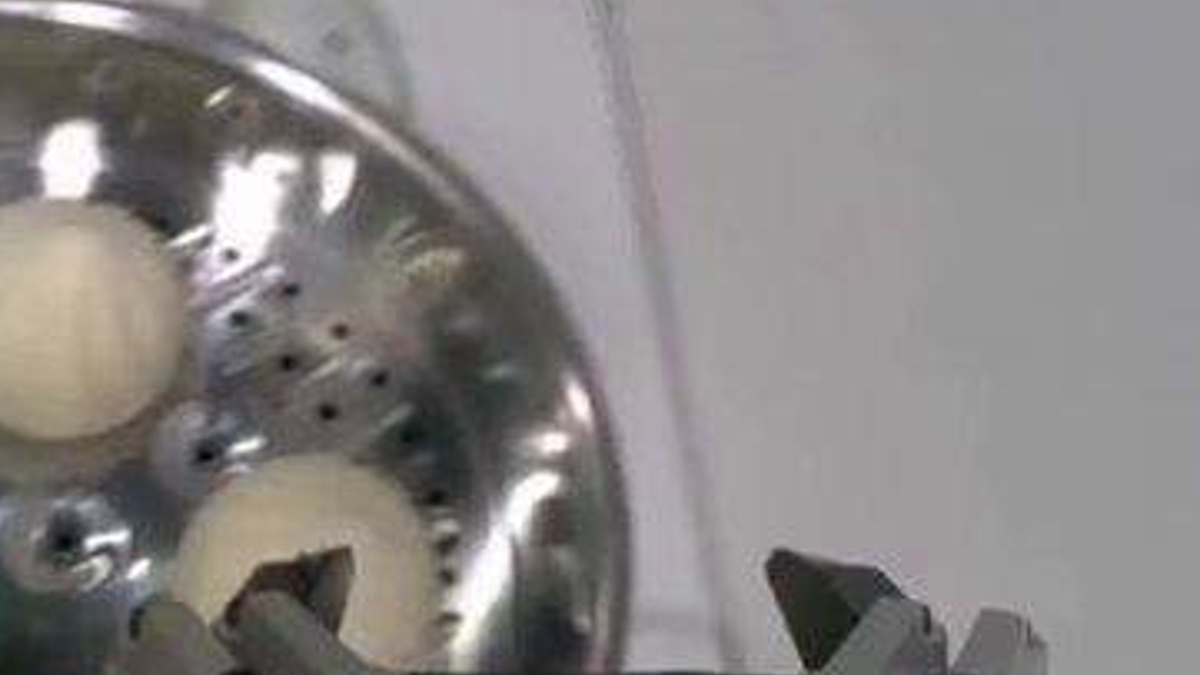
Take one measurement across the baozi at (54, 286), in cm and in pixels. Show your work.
Actual span ≈ 7.0 cm
Endpoints: (54, 201), (54, 440)
Apparent span = 440 − 201 = 239 px
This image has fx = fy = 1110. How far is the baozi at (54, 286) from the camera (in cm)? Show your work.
Distance from the camera = focal length × actual span ÷ apparent span = 1110 × 7.0 ÷ 239 = 32.5 cm
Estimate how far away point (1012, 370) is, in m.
0.454
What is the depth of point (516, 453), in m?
0.343
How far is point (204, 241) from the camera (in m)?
0.386
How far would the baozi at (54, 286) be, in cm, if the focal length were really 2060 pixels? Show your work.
Distance from the camera = focal length × actual span ÷ apparent span = 2060 × 7.0 ÷ 239 = 60.3 cm
